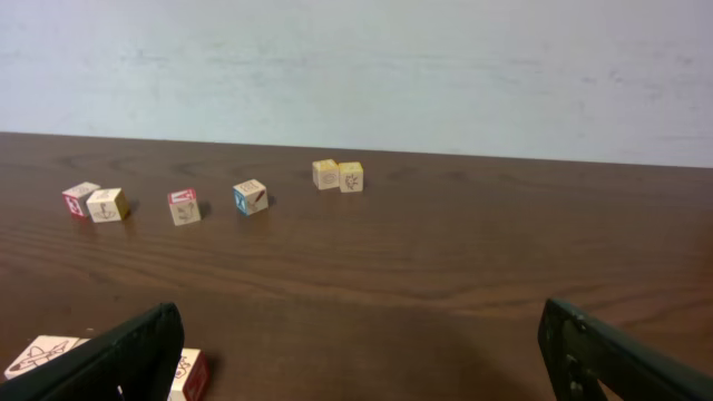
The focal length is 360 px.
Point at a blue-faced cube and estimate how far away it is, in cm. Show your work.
Location: (251, 191)
Endpoints: (246, 181), (256, 211)
Size in the image = √((256 − 246)² + (211 − 181)²) = 32 px
Actual size ≈ 3.7 cm
Depth = focal length × actual size / size in the image = 360 × 3.7 / 32 = 41.6 cm
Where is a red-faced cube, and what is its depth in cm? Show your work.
Location: (78, 194)
Endpoints: (72, 212), (84, 181)
Size in the image = √((84 − 72)² + (212 − 181)²) = 33 px
Actual size ≈ 3.9 cm
Depth = focal length × actual size / size in the image = 360 × 3.9 / 33 = 42.5 cm
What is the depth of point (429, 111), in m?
0.552
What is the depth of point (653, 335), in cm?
29.4
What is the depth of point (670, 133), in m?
0.525
